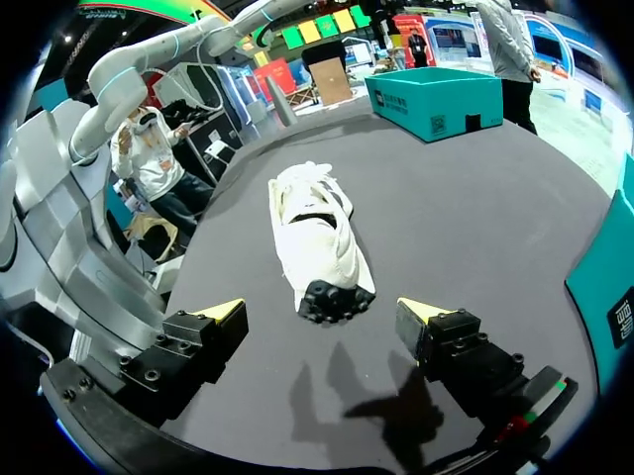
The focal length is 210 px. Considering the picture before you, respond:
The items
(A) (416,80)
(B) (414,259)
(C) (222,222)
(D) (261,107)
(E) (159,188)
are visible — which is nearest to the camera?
(B) (414,259)

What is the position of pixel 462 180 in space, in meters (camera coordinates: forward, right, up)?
(0.295, 0.240, 0.080)

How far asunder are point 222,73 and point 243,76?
0.784 m

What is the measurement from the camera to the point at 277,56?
4.813 m

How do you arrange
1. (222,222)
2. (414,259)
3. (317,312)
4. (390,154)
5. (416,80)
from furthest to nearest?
(416,80) → (222,222) → (390,154) → (414,259) → (317,312)

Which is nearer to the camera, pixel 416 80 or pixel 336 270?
pixel 336 270

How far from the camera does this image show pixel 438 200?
11.22 inches

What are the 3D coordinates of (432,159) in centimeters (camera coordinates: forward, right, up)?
(36.1, 22.0, 13.5)

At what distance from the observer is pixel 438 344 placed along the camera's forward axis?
60 millimetres

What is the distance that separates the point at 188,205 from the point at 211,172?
709 millimetres

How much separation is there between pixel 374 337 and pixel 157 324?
694mm

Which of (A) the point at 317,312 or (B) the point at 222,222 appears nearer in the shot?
(A) the point at 317,312

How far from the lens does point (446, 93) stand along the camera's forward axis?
32.6cm

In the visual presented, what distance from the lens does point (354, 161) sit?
0.450 metres

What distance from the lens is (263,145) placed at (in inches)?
32.23

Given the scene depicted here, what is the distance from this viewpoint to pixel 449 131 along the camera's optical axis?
38.9 centimetres

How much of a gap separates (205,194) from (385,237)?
1.450m

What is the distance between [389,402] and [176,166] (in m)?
1.545

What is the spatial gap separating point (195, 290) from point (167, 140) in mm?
1284

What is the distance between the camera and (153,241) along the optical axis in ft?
5.106

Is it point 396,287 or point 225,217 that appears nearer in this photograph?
point 396,287

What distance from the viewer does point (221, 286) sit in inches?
12.17

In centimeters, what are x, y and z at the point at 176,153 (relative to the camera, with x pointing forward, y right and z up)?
(155.1, -136.2, 69.6)
